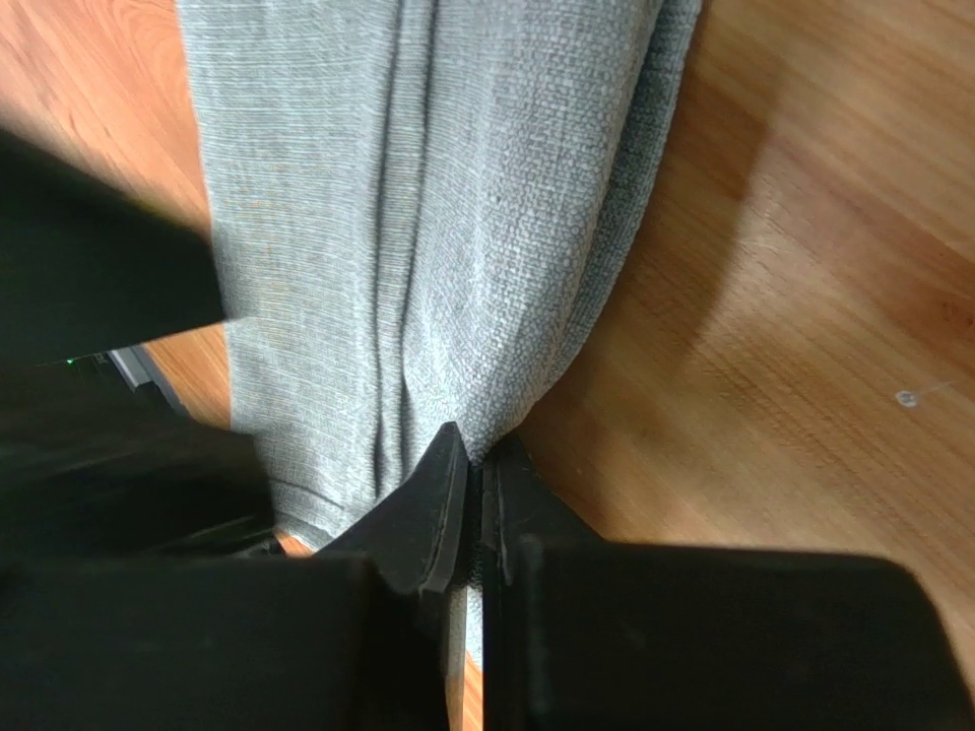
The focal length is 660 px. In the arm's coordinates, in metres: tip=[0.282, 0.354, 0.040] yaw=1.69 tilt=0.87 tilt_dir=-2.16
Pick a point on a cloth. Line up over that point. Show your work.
Cloth: at (435, 130)
Where the gripper would land: (538, 404)
Gap right in the image ≈ -0.029 m
Gap up in the image ≈ 0.066 m
Image right, in the arm's axes = (cos(yaw), sin(yaw)) = (cos(1.69), sin(1.69)) = (-0.119, 0.993)
Image up, in the arm's axes = (-sin(yaw), cos(yaw)) = (-0.993, -0.119)
Move = gap right × image right + gap up × image up = -0.029 × (-0.119, 0.993) + 0.066 × (-0.993, -0.119) = (-0.062, -0.037) m
New position = tip + move = (0.282, 0.354) + (-0.062, -0.037) = (0.220, 0.317) m
Distance to move = √((-0.062)² + (-0.037)²) = 0.072 m
Already lined up (within 0.02 m)? 0.072 ≥ 0.02, so no
